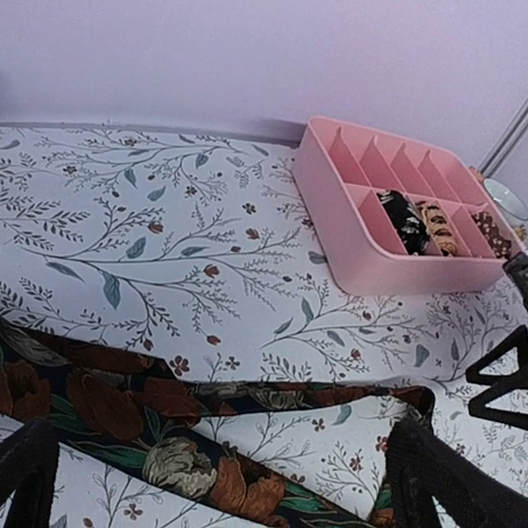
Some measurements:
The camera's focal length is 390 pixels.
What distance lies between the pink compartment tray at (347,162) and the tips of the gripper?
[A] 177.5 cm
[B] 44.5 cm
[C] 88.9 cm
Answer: B
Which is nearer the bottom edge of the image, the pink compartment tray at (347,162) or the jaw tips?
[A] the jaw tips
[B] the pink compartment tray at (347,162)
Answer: A
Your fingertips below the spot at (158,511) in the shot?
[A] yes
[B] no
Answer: B
